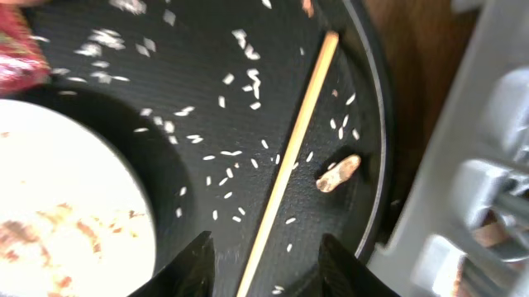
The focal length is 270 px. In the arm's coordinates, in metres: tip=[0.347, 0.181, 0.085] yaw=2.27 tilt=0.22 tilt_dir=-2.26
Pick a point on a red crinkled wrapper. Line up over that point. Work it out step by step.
Red crinkled wrapper: at (25, 69)
Spot straight below the gripper: (268, 168)
Gap right in the image ≈ -0.160 m
Gap up in the image ≈ 0.066 m
Image right, in the arm's axes = (cos(yaw), sin(yaw)) = (cos(2.27), sin(2.27)) = (-0.644, 0.765)
Image up, in the arm's axes = (-sin(yaw), cos(yaw)) = (-0.765, -0.644)
Move = gap right × image right + gap up × image up = -0.160 × (-0.644, 0.765) + 0.066 × (-0.765, -0.644) = (0.053, -0.165) m
Goal = tip + move = (0.347, 0.181) + (0.053, -0.165) = (0.400, 0.016) m
Distance to move = √(0.053² + (-0.165)²) = 0.173 m
Lined up already (within 0.02 m)? 0.173 ≥ 0.02, so no
